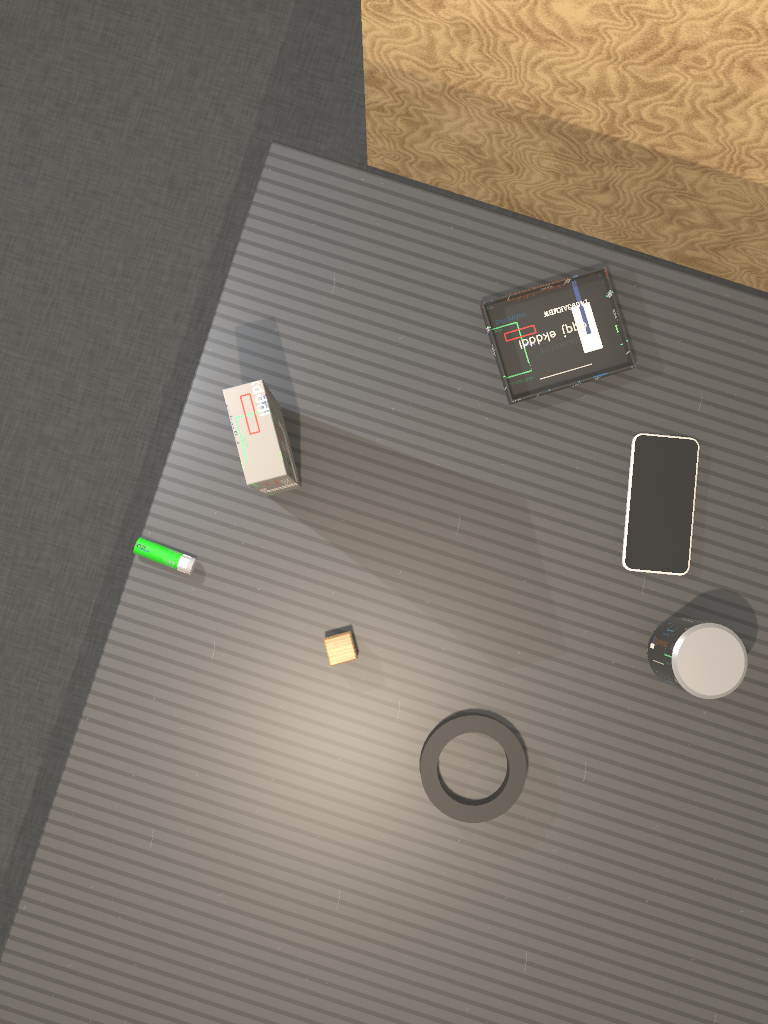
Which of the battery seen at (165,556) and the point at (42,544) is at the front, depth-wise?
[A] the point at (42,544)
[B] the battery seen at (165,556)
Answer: B
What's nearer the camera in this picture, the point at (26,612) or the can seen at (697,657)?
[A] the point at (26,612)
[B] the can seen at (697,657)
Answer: B
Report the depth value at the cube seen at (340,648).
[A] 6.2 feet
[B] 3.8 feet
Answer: B
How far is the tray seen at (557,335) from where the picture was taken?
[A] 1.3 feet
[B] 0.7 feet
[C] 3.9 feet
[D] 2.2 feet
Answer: C
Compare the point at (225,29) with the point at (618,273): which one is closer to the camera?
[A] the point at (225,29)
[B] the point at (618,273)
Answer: B
